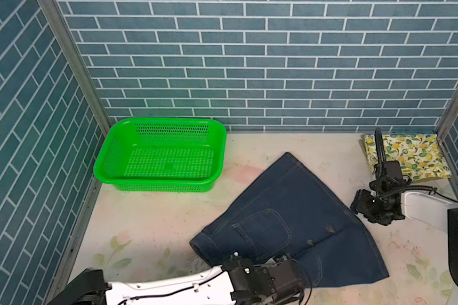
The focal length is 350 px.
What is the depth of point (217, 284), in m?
0.519
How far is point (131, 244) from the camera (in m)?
0.970
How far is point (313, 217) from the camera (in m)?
1.008
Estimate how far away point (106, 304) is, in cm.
43.3
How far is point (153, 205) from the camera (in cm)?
106.6
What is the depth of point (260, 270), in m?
0.618
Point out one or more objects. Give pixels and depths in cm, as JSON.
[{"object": "green plastic basket", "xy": [135, 155], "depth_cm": 118.1}]
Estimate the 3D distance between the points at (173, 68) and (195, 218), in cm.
46.6
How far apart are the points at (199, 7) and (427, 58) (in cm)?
68.4
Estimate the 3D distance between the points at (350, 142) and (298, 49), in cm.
39.4
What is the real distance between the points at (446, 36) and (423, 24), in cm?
9.1
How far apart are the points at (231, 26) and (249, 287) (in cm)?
72.3
